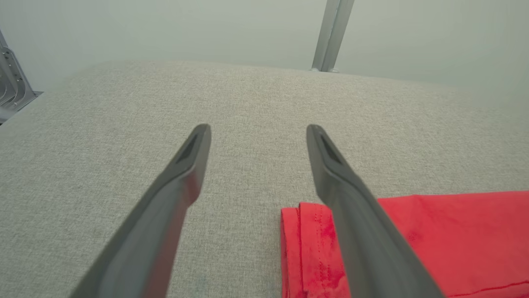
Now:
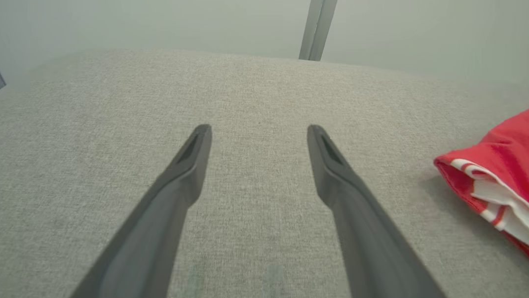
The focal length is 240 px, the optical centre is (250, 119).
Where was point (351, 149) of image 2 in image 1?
[364, 166]
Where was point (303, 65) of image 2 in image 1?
[317, 79]
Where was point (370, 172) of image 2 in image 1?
[382, 190]
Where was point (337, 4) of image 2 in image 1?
[351, 13]
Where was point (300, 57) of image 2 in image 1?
[314, 65]
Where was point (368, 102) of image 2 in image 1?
[381, 117]
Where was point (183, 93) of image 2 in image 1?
[204, 108]
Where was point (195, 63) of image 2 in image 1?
[214, 77]
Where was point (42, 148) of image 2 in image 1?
[78, 161]
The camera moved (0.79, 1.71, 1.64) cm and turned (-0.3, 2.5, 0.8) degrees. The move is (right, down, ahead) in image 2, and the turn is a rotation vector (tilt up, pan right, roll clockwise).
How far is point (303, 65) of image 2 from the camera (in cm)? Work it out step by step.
In image 1: (317, 79)
Lens distortion: small
Without the rotation = (317, 79) rotated by (0.3, -2.5, -0.8) degrees = (305, 77)
Disparity in y = 77 - 65 = 12 px
Pixels from centre = 77 - 119 = -42 px
Depth = (focal length * move down - pixels from centre * move ahead) / disparity = (240 * 1.71 - (-42) * 1.64) / 12 = (410.4 - (-68.88)) / 12 = 479.28 / 12 = 39.9 cm
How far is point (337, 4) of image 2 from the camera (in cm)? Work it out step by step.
In image 1: (351, 13)
Lens distortion: small
Without the rotation = (351, 13) rotated by (0.3, -2.5, -0.8) degrees = (338, 12)
Disparity in y = 12 - 4 = 8 px, too small to triangulate
Depth: about 64.8 cm
